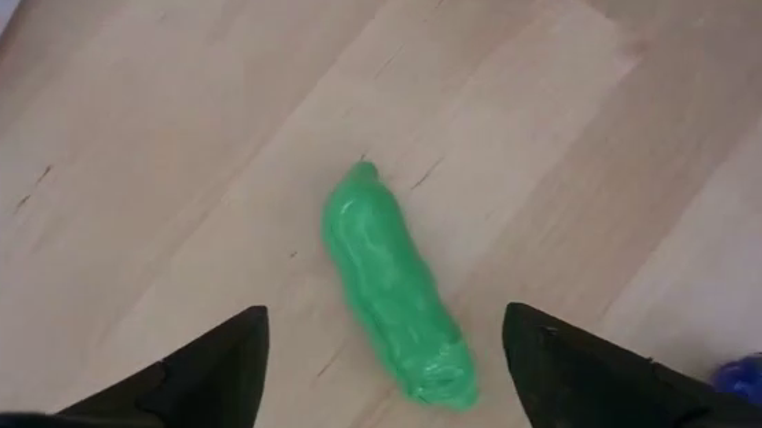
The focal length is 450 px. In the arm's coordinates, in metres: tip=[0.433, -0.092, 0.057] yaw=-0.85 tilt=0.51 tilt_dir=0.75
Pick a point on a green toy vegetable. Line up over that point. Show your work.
Green toy vegetable: pixel (393, 299)
Going straight down, the gripper lands at: (368, 325)
Gap right in the image: about 0.007 m
Gap up in the image: about 0.008 m
Image right, in the arm's axes = (cos(yaw), sin(yaw)) = (cos(-0.85), sin(-0.85)) = (0.660, -0.751)
Image up, in the arm's axes = (-sin(yaw), cos(yaw)) = (0.751, 0.660)
Move = gap right * image right + gap up * image up = 0.007 * (0.660, -0.751) + 0.008 * (0.751, 0.660) = (0.011, 0.000) m
Goal = tip + move = (0.433, -0.092) + (0.011, 0.000) = (0.444, -0.092) m
Length of the move = sqrt(0.011^2 + 0.000^2) = 0.011 m
Lined up already (within 0.02 m)? 0.011 < 0.02, so yes
